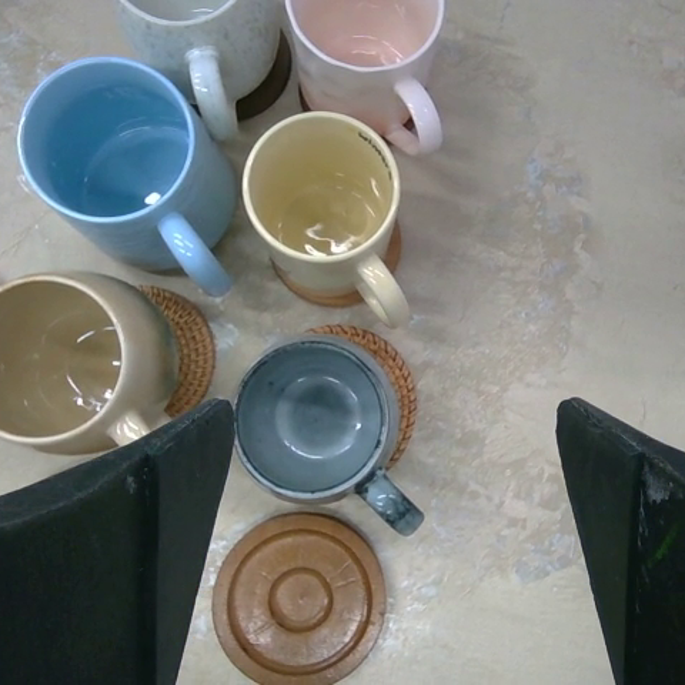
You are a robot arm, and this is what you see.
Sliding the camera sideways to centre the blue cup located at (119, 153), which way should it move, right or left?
Left
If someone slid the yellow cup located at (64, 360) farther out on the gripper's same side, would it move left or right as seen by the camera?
Left
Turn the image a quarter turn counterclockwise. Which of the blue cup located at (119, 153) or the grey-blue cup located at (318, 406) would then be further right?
The grey-blue cup
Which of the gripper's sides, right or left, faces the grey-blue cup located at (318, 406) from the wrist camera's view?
Left
